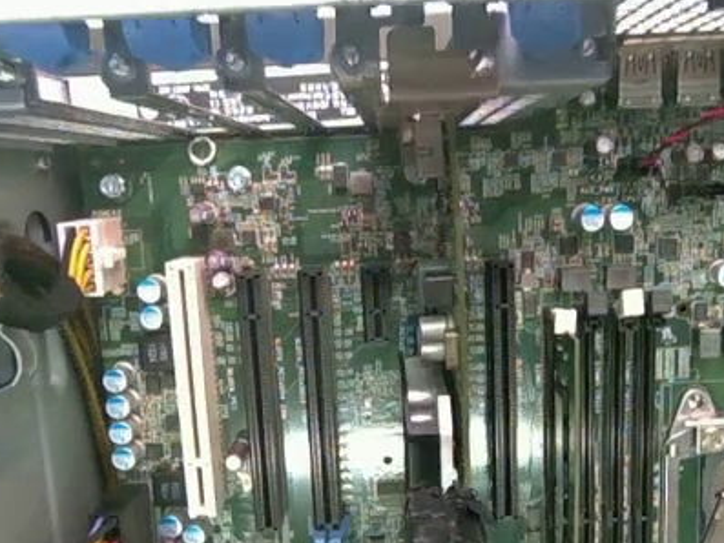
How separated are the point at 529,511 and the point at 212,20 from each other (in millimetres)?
194

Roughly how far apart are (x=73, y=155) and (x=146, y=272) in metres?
0.04

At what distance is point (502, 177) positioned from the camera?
0.766 feet

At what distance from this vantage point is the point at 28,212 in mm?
222

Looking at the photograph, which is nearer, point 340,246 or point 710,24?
point 710,24

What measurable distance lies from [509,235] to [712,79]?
0.08 m

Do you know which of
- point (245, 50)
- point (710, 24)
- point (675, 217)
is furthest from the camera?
point (675, 217)

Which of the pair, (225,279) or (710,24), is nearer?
(710,24)

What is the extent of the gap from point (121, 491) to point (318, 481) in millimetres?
67

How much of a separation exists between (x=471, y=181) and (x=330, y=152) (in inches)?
1.84

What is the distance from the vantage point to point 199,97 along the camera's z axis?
0.14 m

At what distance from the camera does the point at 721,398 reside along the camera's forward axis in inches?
9.37

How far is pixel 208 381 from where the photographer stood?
9.43 inches

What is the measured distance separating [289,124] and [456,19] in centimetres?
10.1

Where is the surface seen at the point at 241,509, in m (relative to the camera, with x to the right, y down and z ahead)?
(-0.042, 0.083, 0.251)

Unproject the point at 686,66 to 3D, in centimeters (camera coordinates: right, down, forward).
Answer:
(9.8, -6.2, 21.1)

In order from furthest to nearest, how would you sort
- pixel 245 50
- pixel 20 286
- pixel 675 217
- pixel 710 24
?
pixel 675 217, pixel 20 286, pixel 710 24, pixel 245 50

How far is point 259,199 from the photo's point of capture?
0.24m

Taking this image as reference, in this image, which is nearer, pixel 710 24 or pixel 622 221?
pixel 710 24

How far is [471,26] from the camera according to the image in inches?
4.82

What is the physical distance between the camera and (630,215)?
223 millimetres

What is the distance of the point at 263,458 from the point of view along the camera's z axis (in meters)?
0.25

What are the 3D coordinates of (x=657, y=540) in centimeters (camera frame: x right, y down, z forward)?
(10.4, 9.5, 24.4)
